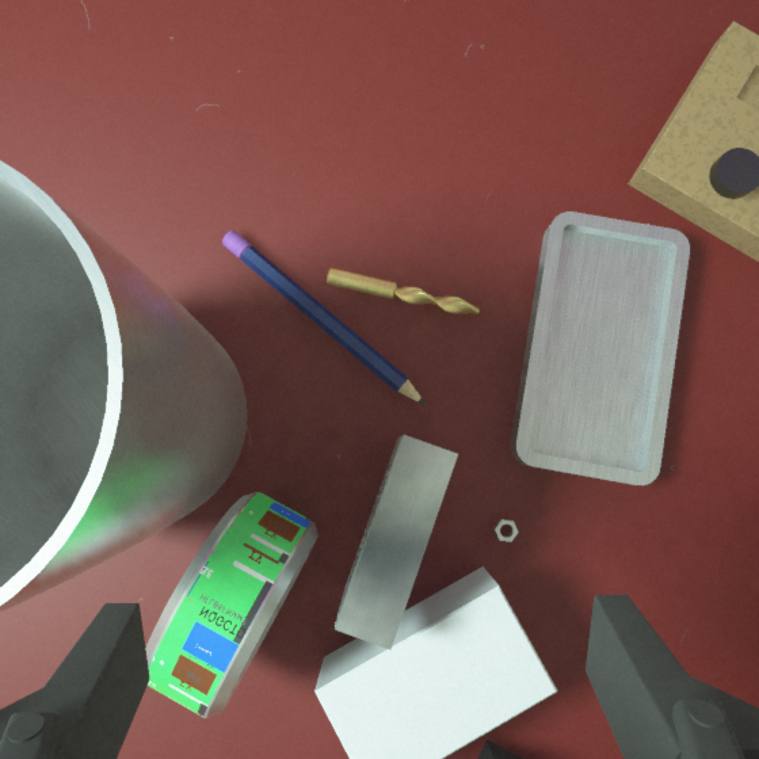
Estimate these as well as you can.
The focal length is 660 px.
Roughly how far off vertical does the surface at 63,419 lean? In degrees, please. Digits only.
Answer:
90
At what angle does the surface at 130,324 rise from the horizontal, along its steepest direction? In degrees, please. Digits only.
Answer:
89
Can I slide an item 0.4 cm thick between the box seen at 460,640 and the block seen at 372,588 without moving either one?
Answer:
yes
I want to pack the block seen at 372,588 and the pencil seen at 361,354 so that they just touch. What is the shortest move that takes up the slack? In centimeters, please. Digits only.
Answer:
1.9
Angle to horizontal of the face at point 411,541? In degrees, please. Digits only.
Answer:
0
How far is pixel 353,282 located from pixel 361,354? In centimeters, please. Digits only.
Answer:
3.6
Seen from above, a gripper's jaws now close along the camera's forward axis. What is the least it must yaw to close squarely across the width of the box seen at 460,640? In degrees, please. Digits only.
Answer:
29
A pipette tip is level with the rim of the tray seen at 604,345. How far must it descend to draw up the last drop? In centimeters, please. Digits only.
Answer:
0.8
